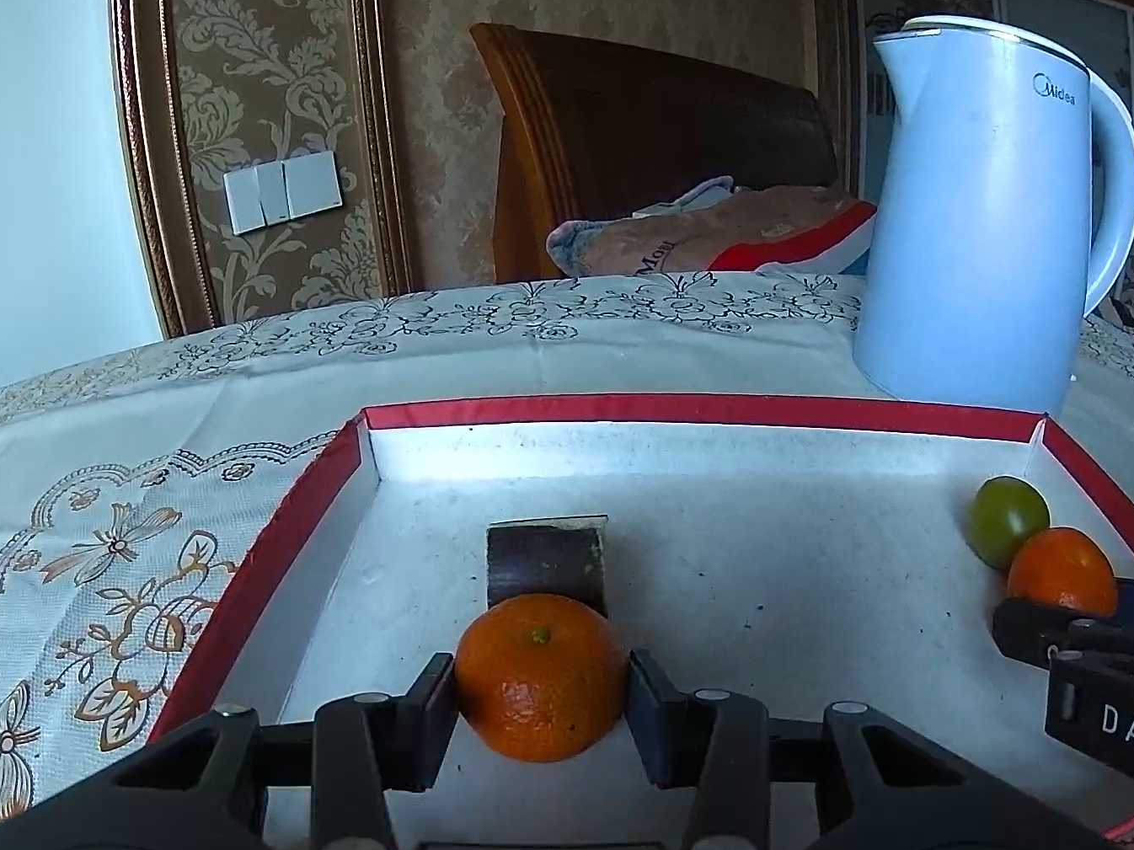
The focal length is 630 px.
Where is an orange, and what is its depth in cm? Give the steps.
Pixel: (539, 669)
Edge pixels: (540, 594), (540, 761)
Apparent size = 761 - 594 = 167 px
True size: about 3.8 cm
Distance = focal length * true size / apparent size = 630 * 3.8 / 167 = 14.3 cm
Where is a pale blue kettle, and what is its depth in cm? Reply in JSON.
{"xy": [989, 262], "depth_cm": 25.0}
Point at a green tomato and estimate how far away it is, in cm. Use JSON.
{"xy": [1008, 509], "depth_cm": 17.8}
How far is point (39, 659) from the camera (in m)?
0.183
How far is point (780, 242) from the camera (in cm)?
108.4
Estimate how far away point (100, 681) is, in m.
0.177
